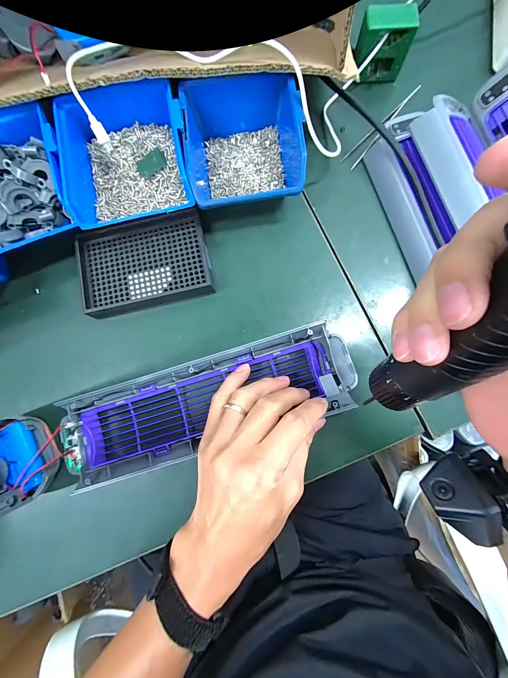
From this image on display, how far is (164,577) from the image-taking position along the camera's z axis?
188 millimetres

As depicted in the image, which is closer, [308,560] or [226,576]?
[226,576]

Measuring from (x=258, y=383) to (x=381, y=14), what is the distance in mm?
401

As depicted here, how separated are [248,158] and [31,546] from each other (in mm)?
476

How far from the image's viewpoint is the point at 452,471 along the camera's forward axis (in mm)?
153

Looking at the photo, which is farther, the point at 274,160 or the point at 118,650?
the point at 274,160

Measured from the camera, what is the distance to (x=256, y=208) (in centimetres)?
30.5

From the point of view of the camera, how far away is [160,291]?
0.912 feet

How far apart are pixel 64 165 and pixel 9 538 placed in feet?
1.256

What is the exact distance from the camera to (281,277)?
0.288 meters

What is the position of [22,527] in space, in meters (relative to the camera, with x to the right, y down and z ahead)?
(-0.244, 0.198, 0.273)

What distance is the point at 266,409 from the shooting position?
197mm

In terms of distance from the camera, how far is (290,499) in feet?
0.637

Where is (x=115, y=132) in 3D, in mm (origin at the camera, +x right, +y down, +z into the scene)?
(-153, -229, 287)

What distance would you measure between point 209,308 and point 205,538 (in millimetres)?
205

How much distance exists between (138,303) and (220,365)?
11.3 cm

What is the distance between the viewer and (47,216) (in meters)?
0.283

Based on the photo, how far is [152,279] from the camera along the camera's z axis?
0.279 meters

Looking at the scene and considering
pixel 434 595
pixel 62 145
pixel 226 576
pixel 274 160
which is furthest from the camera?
pixel 434 595

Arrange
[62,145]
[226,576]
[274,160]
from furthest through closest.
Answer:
[274,160] > [62,145] > [226,576]

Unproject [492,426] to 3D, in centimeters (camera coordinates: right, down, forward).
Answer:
(11.7, 4.3, 12.7)

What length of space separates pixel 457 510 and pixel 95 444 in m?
0.291

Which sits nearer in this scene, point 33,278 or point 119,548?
point 119,548
